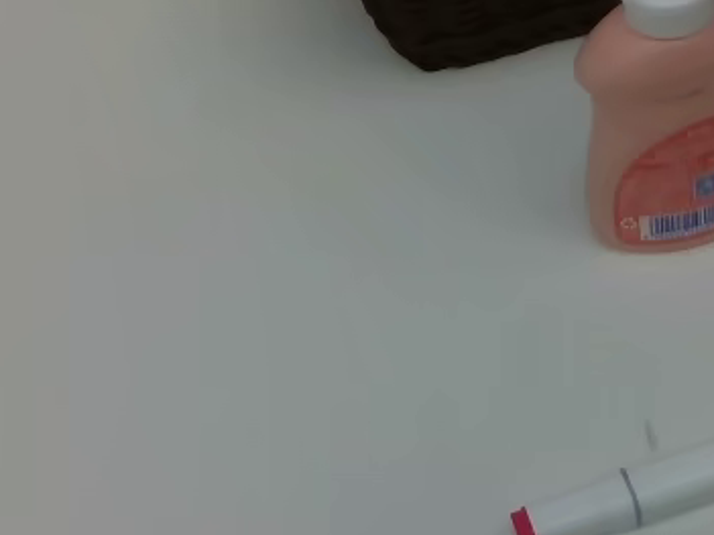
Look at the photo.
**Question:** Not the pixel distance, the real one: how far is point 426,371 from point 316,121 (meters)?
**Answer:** 0.13 m

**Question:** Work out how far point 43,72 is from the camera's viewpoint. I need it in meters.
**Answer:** 0.56 m

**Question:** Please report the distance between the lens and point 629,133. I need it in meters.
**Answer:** 0.40 m

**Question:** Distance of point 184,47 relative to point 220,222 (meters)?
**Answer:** 0.10 m

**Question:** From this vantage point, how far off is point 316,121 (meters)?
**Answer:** 0.51 m

